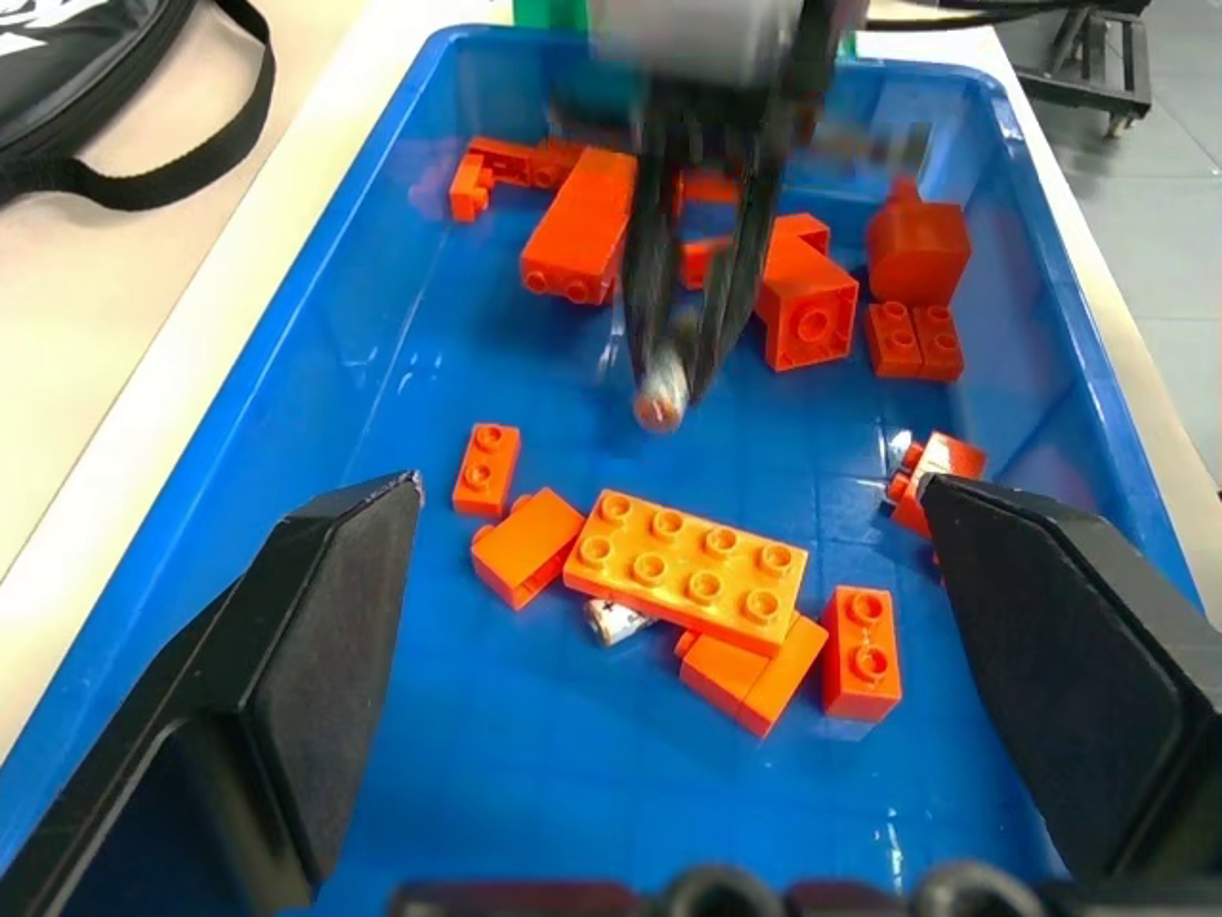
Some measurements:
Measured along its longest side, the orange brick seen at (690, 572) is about 0.056 meters.
